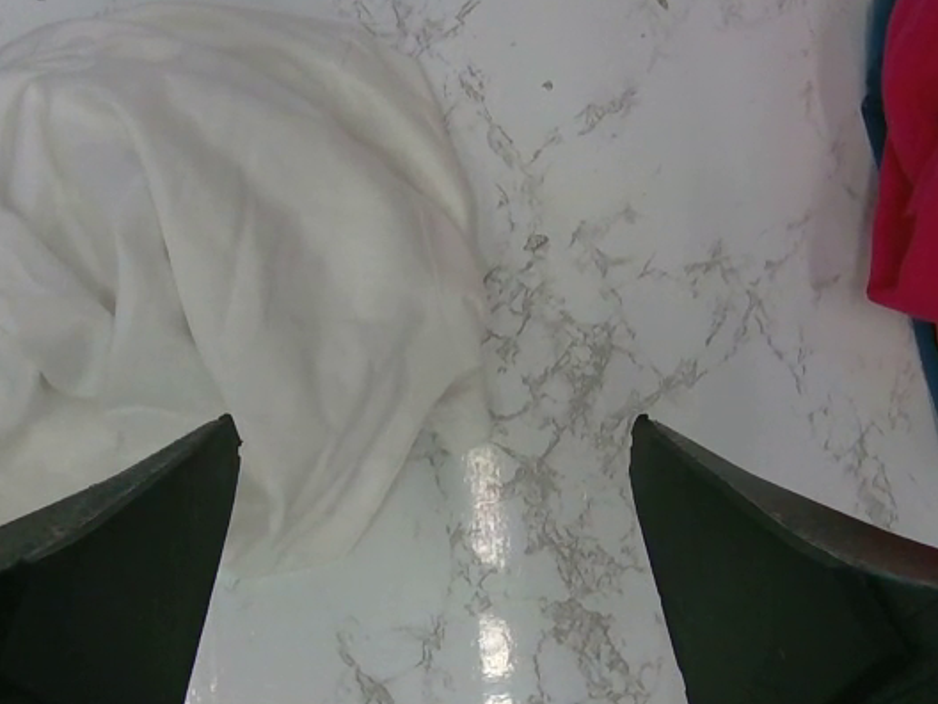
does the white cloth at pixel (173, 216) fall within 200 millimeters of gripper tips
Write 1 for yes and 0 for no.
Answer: 1
